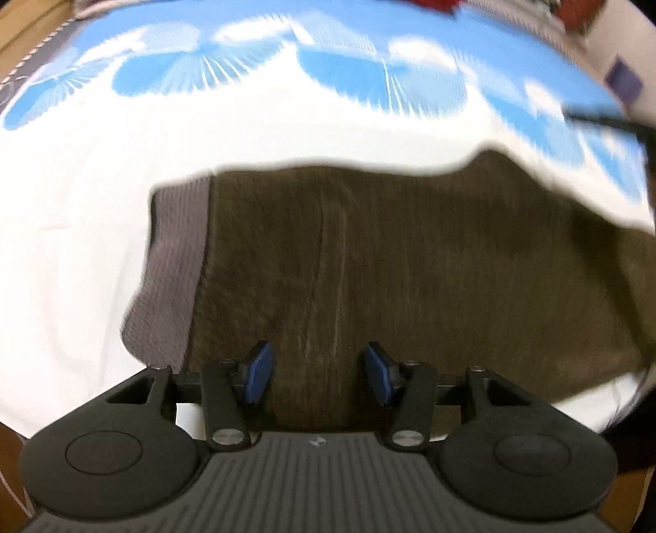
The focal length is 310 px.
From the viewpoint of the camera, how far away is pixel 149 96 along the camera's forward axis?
297 millimetres

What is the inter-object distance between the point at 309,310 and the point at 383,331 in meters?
0.052

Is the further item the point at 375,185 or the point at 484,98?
the point at 484,98

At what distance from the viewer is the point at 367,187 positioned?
0.235 m

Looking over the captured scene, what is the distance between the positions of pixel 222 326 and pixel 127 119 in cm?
30.3

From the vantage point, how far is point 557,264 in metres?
0.243

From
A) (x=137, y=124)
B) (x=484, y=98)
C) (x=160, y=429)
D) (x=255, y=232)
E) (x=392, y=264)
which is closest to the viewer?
(x=160, y=429)

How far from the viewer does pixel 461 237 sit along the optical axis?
237 mm

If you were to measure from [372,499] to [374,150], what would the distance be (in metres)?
0.309

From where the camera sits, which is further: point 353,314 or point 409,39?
point 409,39

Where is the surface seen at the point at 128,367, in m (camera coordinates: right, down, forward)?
(-0.142, 0.069, 0.187)

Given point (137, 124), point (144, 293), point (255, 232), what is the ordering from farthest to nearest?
point (137, 124)
point (255, 232)
point (144, 293)

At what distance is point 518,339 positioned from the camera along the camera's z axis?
216 mm

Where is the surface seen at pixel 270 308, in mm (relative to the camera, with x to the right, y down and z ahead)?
(-30, 20, 180)

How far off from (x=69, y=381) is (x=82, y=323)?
0.166ft

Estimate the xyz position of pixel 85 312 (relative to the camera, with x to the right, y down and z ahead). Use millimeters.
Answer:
(-194, 31, 196)

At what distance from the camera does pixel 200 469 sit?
0.049 m

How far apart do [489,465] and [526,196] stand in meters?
0.303

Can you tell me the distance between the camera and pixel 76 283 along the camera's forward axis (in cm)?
20.3

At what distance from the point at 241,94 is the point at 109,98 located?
0.201 metres

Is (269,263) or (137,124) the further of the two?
(137,124)

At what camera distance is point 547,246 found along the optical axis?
247 millimetres

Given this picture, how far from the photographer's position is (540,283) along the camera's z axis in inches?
9.22
